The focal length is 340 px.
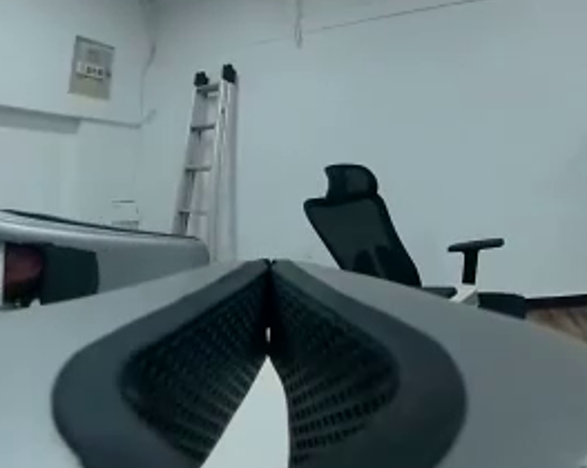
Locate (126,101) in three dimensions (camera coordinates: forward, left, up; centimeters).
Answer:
(279.5, 160.3, 116.0)

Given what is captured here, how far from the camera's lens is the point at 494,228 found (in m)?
1.98

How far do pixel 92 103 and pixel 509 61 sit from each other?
3.25 metres

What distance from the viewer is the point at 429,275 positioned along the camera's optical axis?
2.21m

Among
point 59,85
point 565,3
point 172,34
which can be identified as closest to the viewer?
point 565,3

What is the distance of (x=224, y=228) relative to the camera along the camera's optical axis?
269.7 centimetres

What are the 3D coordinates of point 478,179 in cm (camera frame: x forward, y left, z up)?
(195.8, -114.3, 27.2)

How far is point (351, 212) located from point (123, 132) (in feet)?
8.08

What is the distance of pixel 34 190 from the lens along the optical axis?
228.1 cm

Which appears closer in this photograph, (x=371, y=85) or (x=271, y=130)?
(x=371, y=85)

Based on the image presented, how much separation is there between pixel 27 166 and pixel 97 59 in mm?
1119

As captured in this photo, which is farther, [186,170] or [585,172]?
[186,170]

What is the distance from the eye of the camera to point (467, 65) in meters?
1.82

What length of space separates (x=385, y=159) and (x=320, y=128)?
515mm

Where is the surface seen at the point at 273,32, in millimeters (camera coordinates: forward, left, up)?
(2320, 154, 1571)

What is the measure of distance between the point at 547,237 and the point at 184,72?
3.11 metres

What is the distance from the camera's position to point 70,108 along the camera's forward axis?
232.1cm

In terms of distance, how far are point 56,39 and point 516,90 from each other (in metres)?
3.43

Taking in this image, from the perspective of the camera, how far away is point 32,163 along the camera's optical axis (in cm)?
221.4

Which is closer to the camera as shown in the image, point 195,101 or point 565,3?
point 565,3

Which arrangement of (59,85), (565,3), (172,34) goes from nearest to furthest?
(565,3) < (59,85) < (172,34)

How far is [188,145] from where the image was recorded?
2.61m

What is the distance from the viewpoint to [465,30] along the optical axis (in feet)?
5.78
